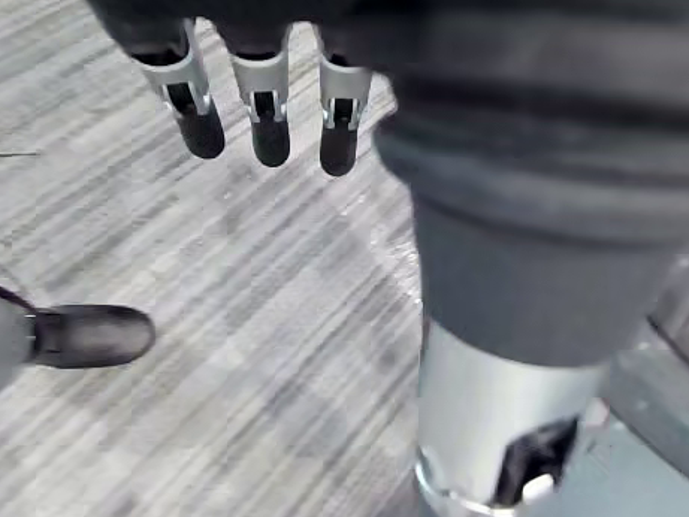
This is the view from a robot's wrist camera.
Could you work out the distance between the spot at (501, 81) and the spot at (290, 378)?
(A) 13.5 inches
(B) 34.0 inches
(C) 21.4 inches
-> C
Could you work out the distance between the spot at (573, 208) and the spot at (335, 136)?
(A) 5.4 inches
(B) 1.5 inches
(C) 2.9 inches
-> A
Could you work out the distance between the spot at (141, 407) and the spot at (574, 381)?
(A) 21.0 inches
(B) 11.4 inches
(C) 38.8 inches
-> A
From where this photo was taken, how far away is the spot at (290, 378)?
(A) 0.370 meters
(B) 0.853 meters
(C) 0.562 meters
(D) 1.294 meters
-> C
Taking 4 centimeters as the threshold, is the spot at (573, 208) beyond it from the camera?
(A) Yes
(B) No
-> A
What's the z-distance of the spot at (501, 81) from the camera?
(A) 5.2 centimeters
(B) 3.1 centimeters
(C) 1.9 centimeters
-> A
